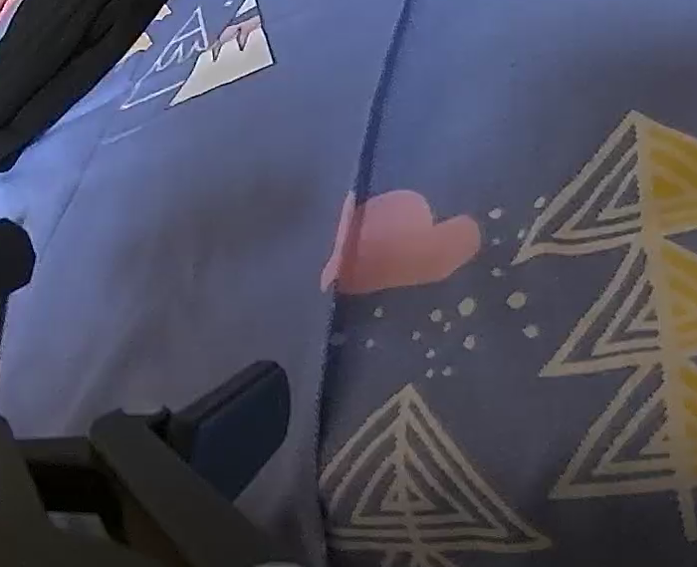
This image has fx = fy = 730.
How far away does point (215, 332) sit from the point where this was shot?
about 30.0 centimeters
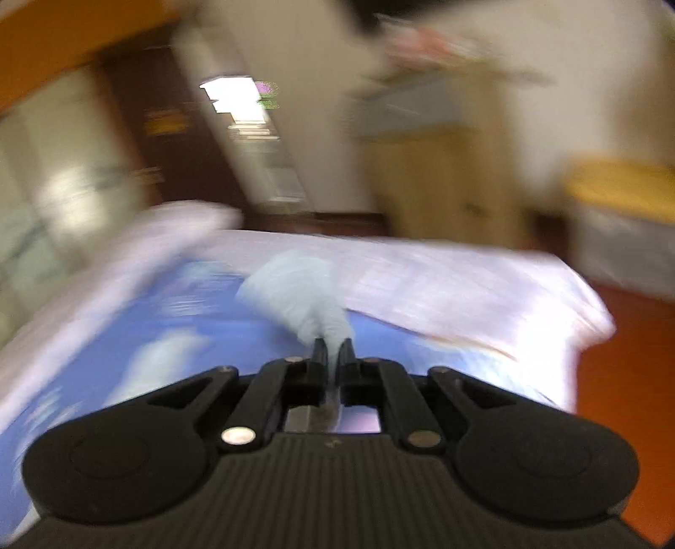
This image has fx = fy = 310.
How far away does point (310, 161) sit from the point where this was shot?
about 176.8 centimeters
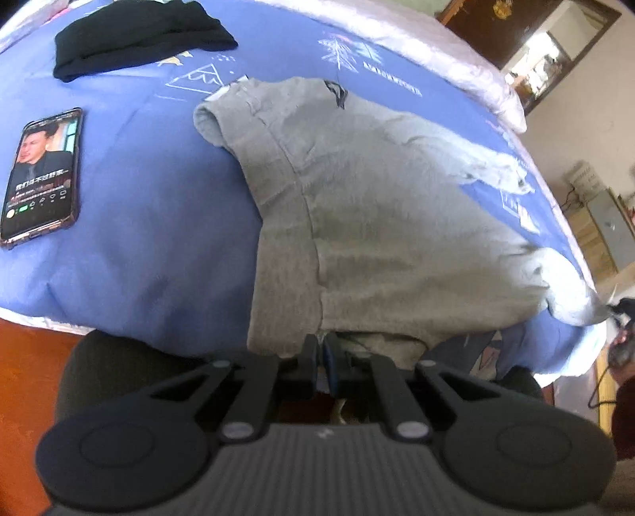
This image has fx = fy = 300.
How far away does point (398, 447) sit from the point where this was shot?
about 5.2 centimeters
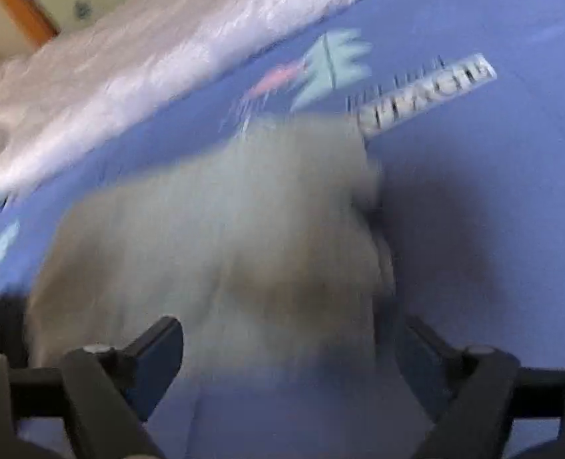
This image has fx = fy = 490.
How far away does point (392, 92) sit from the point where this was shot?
about 41.7 centimeters
